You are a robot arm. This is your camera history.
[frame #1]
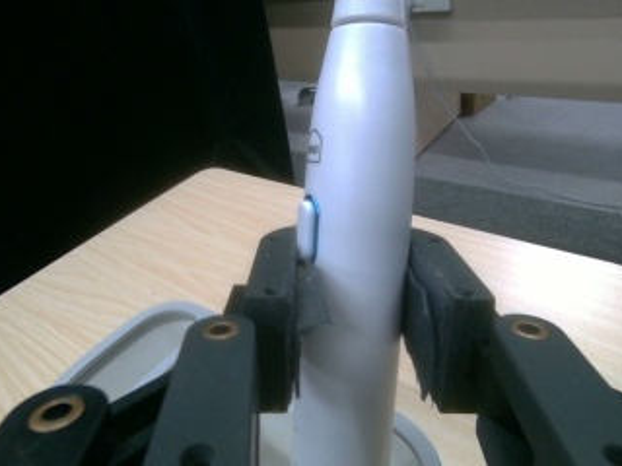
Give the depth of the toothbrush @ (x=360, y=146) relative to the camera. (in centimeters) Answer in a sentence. The toothbrush @ (x=360, y=146) has a depth from the camera of 8.4 centimetres.
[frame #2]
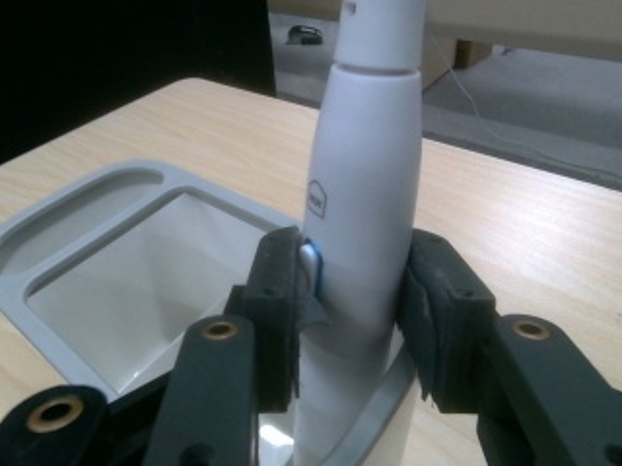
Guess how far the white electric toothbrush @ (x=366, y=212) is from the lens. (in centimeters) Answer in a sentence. In this image, the depth of the white electric toothbrush @ (x=366, y=212) is roughly 8.1 centimetres.
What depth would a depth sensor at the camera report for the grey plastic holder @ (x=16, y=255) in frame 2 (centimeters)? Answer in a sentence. The range from the camera to the grey plastic holder @ (x=16, y=255) in frame 2 is 14.7 centimetres.
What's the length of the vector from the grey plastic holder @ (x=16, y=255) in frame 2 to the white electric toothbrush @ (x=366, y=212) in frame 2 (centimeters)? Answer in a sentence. The real-world distance between the grey plastic holder @ (x=16, y=255) in frame 2 and the white electric toothbrush @ (x=366, y=212) in frame 2 is approximately 13.2 centimetres.
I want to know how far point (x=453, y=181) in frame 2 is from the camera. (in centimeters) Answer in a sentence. The estimated depth of point (x=453, y=181) in frame 2 from the camera is 33.3 centimetres.
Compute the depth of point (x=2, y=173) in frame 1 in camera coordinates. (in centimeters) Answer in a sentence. The image puts point (x=2, y=173) in frame 1 at a depth of 78.1 centimetres.
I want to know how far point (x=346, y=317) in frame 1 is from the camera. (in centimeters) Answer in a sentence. Along the camera's viewing axis, point (x=346, y=317) in frame 1 is 8.8 centimetres out.
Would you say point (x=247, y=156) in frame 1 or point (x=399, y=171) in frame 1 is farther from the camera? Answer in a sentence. Of point (x=247, y=156) in frame 1 and point (x=399, y=171) in frame 1, the one sitting further away is point (x=247, y=156) in frame 1.
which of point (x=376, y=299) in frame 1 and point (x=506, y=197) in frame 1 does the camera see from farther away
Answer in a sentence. Between point (x=376, y=299) in frame 1 and point (x=506, y=197) in frame 1, the more distant from the lens is point (x=506, y=197) in frame 1.
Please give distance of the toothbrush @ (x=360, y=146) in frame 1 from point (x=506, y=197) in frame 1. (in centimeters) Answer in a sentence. From the toothbrush @ (x=360, y=146) in frame 1 to point (x=506, y=197) in frame 1 it is 150.1 centimetres.
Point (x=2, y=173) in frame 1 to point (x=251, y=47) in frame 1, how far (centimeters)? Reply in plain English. Straight-line distance, point (x=2, y=173) in frame 1 to point (x=251, y=47) in frame 1: 73.5 centimetres.
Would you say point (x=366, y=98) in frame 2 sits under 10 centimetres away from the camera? Yes
